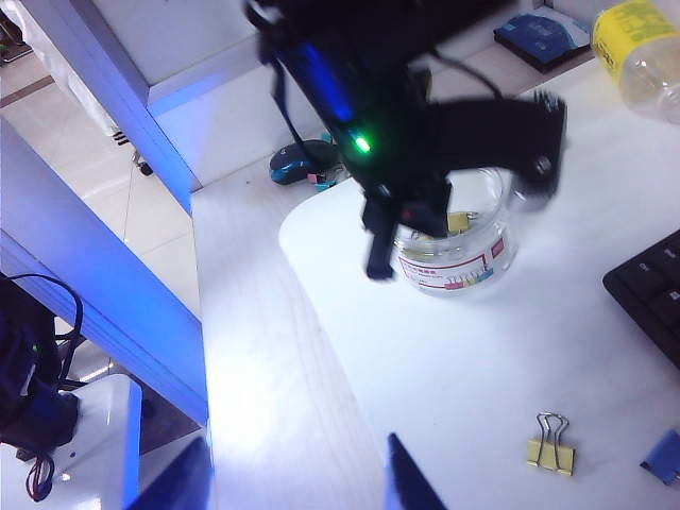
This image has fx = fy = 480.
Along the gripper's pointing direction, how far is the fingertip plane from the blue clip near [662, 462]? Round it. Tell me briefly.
Approximately 11 cm.

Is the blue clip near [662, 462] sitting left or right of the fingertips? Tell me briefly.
It's right for the blue clip near [662, 462].

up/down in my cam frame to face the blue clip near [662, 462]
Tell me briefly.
The gripper should go down.

